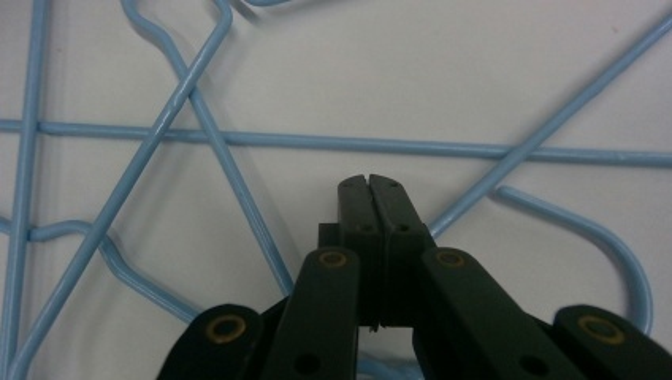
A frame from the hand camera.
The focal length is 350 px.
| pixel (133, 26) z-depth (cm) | 13 |
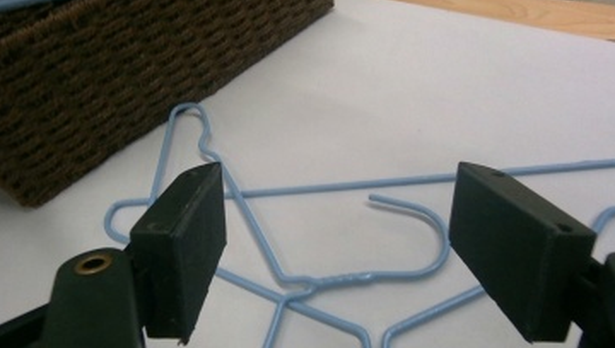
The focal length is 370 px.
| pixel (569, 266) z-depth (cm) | 7 |
